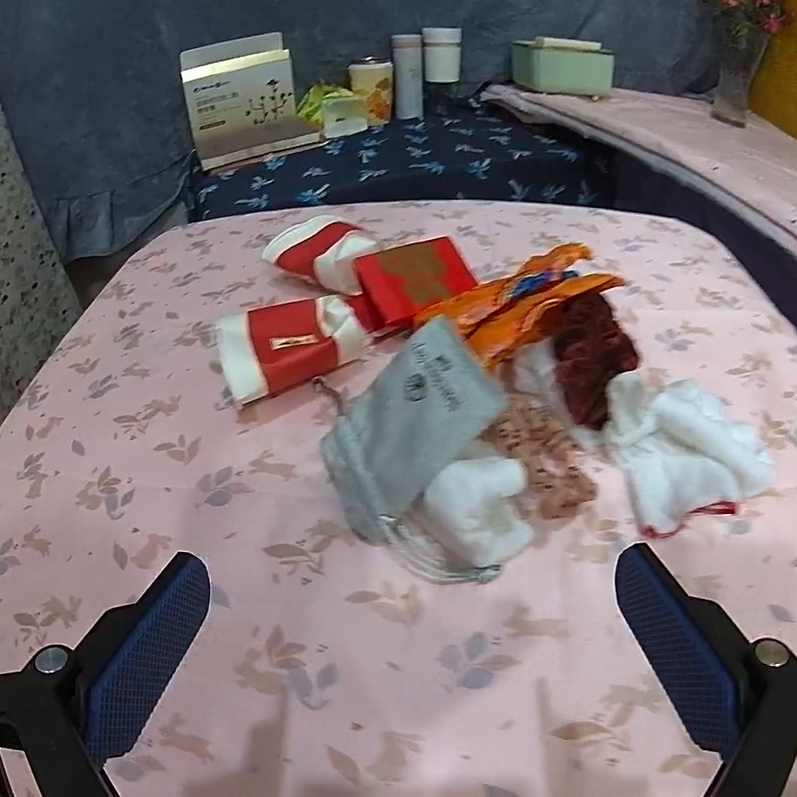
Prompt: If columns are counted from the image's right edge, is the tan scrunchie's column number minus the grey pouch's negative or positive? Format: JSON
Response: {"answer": "negative"}

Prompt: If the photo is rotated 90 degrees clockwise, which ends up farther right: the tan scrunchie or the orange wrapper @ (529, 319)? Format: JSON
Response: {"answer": "the orange wrapper"}

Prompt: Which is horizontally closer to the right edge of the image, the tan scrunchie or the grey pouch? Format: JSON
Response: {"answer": "the tan scrunchie"}

